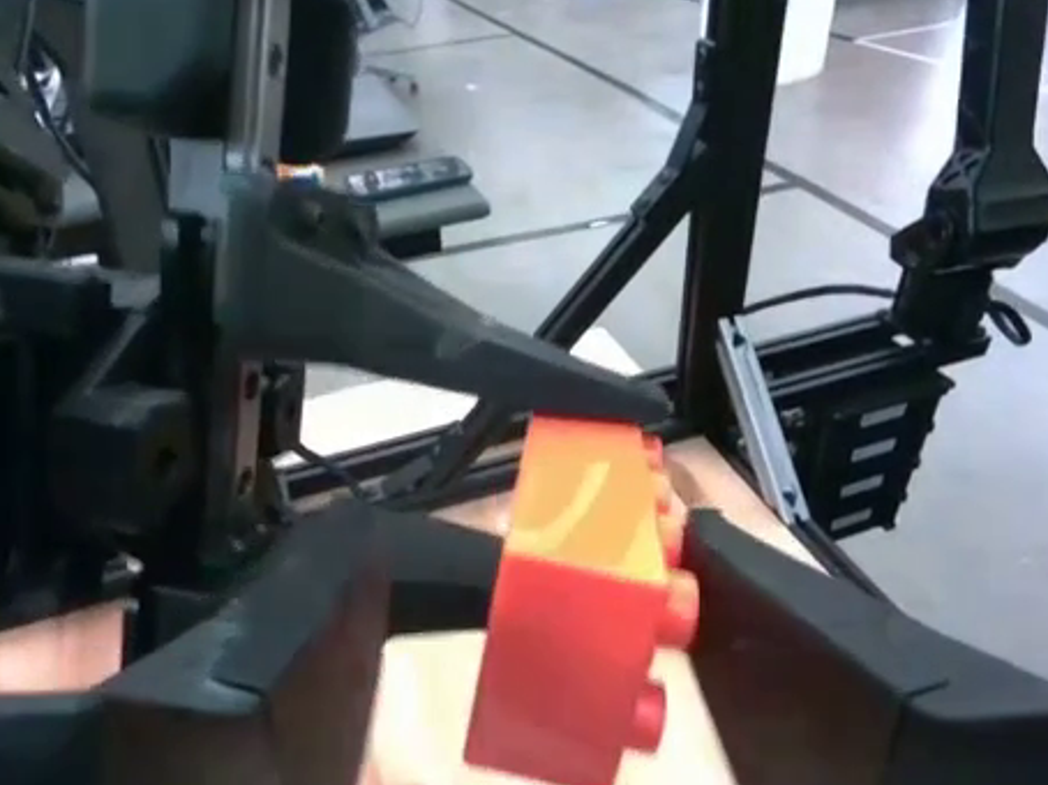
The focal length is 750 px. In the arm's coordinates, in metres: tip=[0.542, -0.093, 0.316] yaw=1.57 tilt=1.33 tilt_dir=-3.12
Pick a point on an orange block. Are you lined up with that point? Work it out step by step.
Orange block: pixel (594, 603)
Where the gripper would land, going straight down: (535, 541)
Gap right in the picture ≈ 0.005 m
Gap up in the picture ≈ -0.022 m
Picture right, in the arm's axes = (cos(yaw), sin(yaw)) = (cos(1.57), sin(1.57)) = (0.001, 1.000)
Picture up, in the arm's axes = (-sin(yaw), cos(yaw)) = (-1.000, 0.001)
Move = gap right × picture right + gap up × picture up = 0.005 × (0.001, 1.000) + (-0.022) × (-1.000, 0.001) = (0.022, 0.005) m
New position = tip + move = (0.542, -0.093) + (0.022, 0.005) = (0.564, -0.088) m
Length of the move = √(0.022² + 0.005²) = 0.023 m
Lined up (within 0.02 m)? 0.023 ≥ 0.02, so no
